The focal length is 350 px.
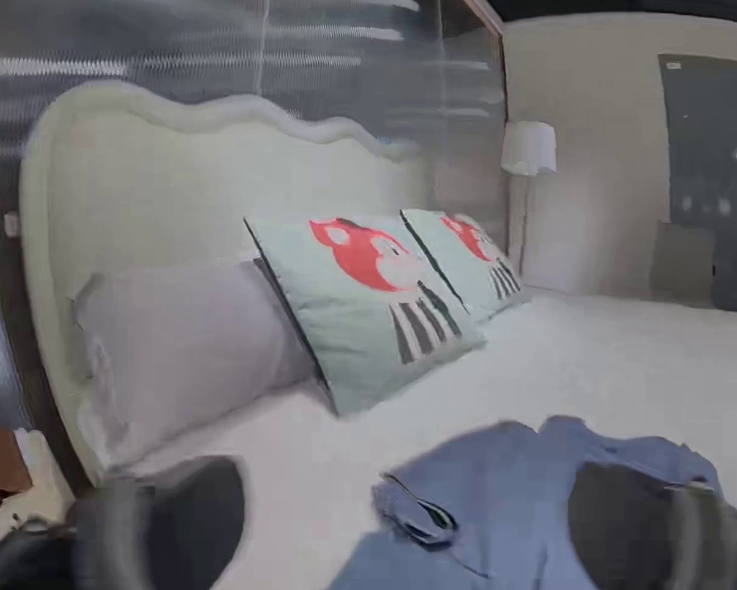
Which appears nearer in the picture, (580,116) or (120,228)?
(120,228)

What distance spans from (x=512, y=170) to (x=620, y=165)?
0.967 metres

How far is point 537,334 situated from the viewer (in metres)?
0.789

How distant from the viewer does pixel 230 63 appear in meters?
0.799

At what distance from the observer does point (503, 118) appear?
8.367 ft

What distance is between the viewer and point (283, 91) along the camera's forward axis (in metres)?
0.950

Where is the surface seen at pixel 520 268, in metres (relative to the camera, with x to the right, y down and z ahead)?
(1.284, -0.230, 2.756)

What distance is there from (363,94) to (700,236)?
1.908 m

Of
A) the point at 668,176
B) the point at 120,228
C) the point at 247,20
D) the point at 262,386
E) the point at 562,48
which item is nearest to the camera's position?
the point at 262,386

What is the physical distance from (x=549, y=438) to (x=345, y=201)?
3.205 ft

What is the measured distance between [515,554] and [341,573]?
149 mm

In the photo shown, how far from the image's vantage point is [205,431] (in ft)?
1.483

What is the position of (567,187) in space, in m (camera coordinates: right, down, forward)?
(1.583, -0.890, 2.410)

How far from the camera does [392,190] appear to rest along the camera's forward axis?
135.5cm

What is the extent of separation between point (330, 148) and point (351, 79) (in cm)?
35.3

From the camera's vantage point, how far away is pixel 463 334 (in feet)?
2.180

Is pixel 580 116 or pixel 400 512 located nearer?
pixel 400 512

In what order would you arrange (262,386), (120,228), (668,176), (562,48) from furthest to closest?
(562,48) → (668,176) → (120,228) → (262,386)

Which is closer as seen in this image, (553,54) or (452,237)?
(452,237)

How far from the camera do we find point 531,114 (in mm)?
2495

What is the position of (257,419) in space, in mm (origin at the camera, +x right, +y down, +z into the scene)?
(-169, 183, 485)

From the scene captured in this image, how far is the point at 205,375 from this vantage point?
0.478m

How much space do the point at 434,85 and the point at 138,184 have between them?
63.49 inches
